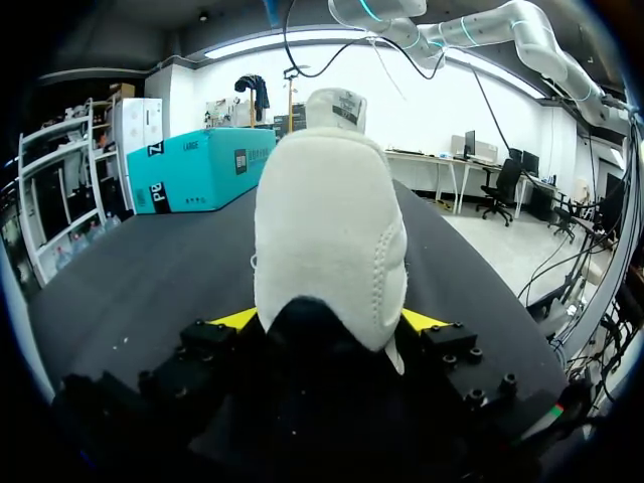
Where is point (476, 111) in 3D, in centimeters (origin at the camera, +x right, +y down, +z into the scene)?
(245.3, -205.6, 237.0)

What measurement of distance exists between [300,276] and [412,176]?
3.467m

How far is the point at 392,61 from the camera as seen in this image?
2.253m

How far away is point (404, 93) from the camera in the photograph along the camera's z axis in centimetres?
246.3

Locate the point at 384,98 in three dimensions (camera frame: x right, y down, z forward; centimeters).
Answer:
(84.5, -202.0, 254.0)

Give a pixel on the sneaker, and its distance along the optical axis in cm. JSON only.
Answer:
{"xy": [328, 231], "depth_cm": 6.9}

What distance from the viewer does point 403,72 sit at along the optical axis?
2.317 m

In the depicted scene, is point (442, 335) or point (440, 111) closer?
point (442, 335)

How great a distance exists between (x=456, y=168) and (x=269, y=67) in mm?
3322

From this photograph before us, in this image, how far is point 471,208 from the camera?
2.732m

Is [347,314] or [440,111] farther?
[440,111]

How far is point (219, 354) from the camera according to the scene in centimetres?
5.9

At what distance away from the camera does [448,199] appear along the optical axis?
3.117 metres

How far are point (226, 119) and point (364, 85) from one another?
2.286 metres

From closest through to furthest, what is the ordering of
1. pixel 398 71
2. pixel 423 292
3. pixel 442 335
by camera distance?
pixel 442 335 < pixel 423 292 < pixel 398 71

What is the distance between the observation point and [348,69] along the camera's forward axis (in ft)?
7.855

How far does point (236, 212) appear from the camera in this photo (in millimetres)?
351

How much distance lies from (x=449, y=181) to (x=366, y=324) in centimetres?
369.1
